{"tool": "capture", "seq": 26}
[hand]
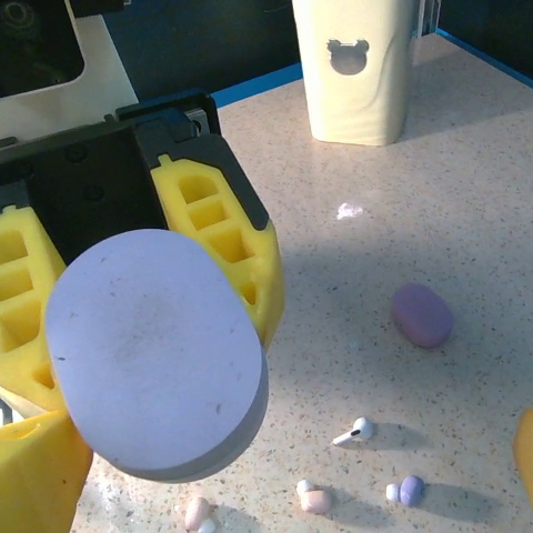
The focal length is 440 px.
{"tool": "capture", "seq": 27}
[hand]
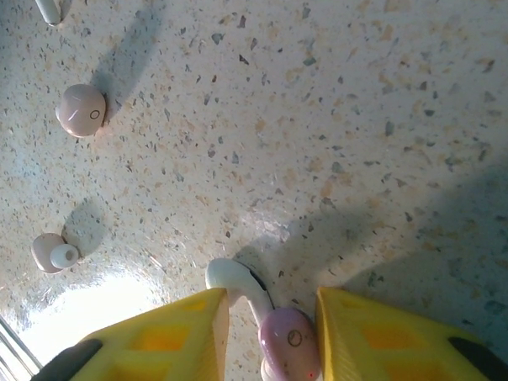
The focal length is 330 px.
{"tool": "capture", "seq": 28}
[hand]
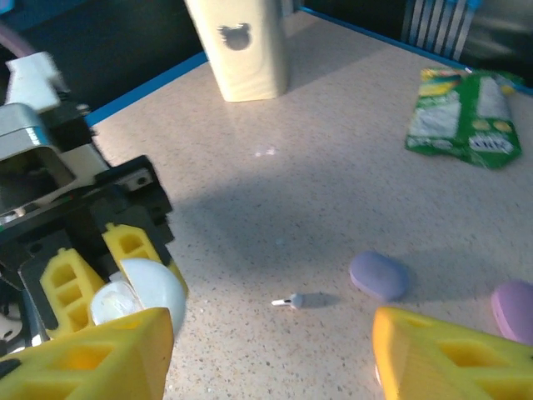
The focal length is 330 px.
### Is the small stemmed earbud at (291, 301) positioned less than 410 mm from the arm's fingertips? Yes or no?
yes

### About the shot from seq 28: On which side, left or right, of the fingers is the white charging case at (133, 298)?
left

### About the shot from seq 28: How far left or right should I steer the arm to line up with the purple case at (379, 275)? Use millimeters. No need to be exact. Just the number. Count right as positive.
110

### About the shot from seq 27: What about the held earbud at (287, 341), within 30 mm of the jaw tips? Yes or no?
yes

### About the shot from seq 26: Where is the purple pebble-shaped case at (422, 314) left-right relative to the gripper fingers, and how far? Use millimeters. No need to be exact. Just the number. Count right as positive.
106

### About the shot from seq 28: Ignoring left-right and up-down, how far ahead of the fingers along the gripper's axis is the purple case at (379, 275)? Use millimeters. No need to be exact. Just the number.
194

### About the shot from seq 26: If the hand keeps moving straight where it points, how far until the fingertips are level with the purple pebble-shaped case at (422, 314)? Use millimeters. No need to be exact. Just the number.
250

